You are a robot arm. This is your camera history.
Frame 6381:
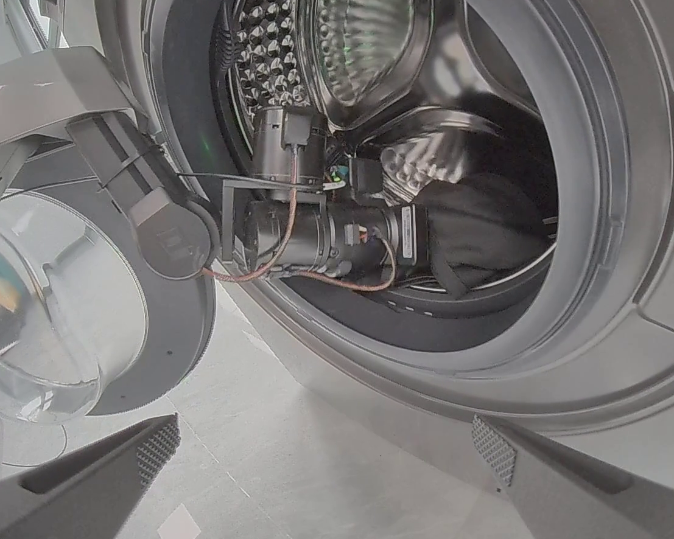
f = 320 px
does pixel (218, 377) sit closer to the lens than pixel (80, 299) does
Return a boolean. false
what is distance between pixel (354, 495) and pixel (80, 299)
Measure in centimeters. 47.7 centimetres
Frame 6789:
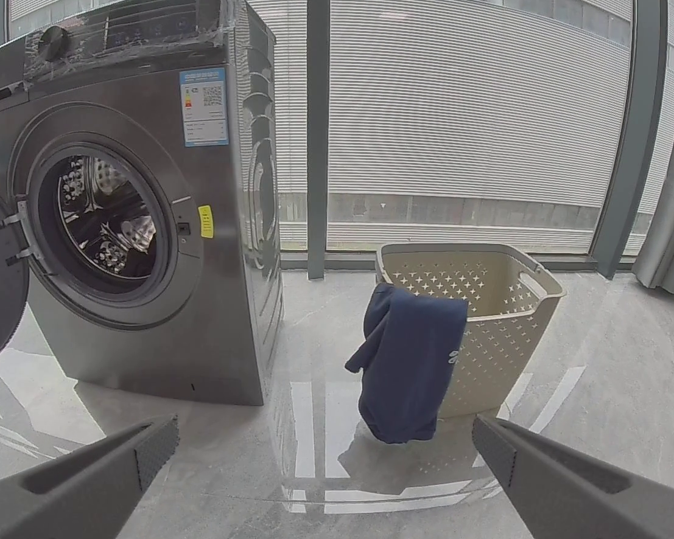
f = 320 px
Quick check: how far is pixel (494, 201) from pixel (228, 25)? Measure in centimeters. 130.4 centimetres
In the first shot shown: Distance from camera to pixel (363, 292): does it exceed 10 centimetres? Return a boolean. true
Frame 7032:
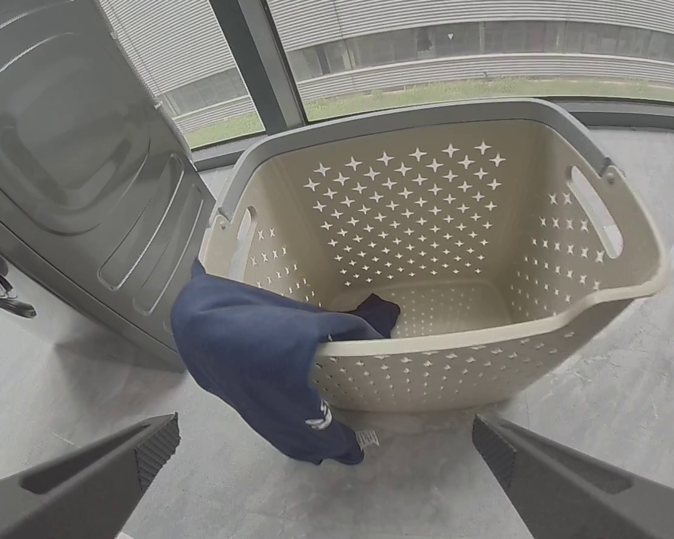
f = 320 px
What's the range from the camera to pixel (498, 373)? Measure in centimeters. 29.0 centimetres
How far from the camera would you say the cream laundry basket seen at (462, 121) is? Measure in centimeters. 33.0 centimetres
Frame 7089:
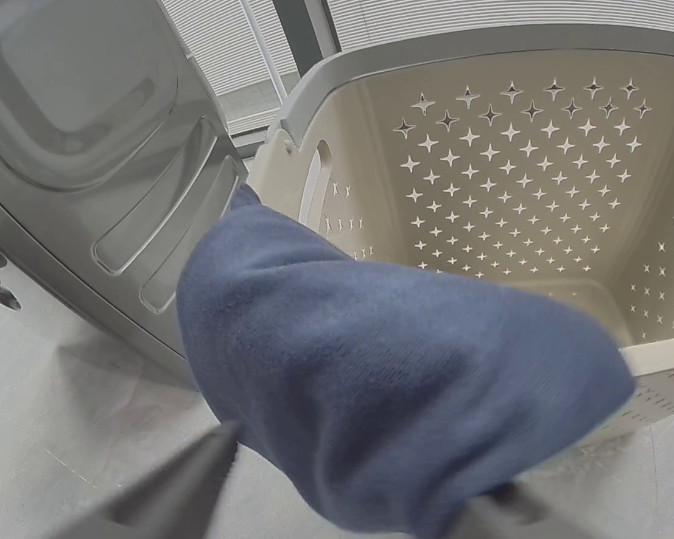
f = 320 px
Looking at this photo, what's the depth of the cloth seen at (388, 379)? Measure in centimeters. 6.8 centimetres
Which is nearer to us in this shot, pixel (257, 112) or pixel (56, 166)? pixel (56, 166)
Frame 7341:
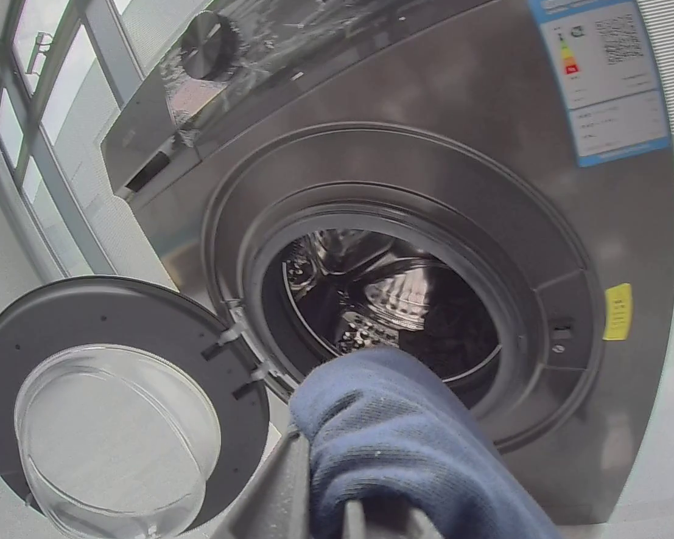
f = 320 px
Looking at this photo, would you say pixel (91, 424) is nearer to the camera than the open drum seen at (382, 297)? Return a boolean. true
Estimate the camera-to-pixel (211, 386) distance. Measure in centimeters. 40.7 centimetres
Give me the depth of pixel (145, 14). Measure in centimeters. 101.4 centimetres
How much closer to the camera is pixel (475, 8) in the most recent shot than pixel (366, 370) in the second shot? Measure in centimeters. 46.2 centimetres
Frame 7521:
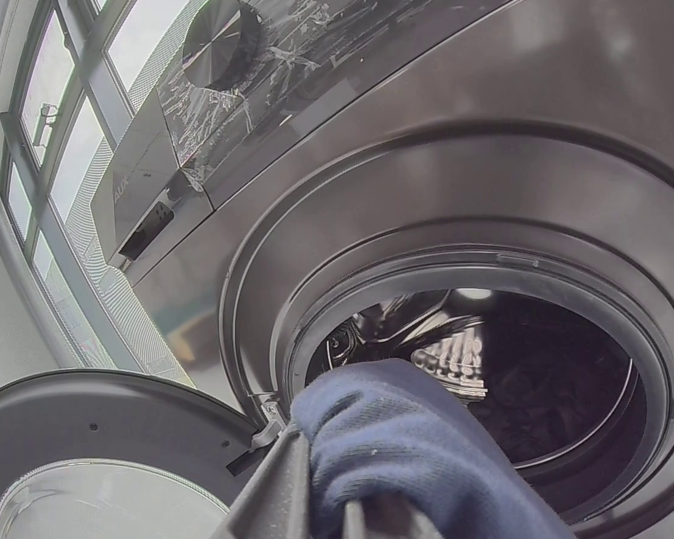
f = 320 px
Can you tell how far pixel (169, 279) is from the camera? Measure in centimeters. 28.9 centimetres
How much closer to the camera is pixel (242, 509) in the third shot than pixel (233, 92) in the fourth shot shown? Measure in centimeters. 42.1 centimetres
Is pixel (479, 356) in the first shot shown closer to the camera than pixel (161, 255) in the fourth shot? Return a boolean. true
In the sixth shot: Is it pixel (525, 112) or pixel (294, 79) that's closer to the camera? pixel (525, 112)
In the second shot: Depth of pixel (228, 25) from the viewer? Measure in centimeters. 34.2 centimetres
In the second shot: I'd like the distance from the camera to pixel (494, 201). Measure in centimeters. 132.9 centimetres
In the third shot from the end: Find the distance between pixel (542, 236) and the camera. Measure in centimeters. 36.2 centimetres
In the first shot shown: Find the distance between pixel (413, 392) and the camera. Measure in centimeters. 28.4 centimetres
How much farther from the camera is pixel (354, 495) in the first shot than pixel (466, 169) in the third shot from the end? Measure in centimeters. 14.2 centimetres
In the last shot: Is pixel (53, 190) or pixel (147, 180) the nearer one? pixel (147, 180)
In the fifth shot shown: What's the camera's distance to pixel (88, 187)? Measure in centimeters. 182.6 centimetres
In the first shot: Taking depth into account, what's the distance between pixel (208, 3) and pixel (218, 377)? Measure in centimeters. 77.8 centimetres
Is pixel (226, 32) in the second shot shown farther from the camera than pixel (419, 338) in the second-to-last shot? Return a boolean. false
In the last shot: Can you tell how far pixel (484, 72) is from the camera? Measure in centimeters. 12.4 centimetres
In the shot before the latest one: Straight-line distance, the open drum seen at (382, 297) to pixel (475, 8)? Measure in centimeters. 54.9 centimetres
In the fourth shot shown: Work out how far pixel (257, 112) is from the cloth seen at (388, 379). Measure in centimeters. 100.6 centimetres
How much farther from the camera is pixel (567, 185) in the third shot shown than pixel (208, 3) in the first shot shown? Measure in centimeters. 14.4 centimetres
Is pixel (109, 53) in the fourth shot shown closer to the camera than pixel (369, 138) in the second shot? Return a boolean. true
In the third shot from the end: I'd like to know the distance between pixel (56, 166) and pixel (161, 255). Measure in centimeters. 16.9 centimetres
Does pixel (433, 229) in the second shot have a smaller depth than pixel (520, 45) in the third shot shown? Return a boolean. false
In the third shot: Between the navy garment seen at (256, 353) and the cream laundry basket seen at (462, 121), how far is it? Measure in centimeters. 32.5 centimetres
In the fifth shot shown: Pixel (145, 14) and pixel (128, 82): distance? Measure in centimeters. 32.8 centimetres
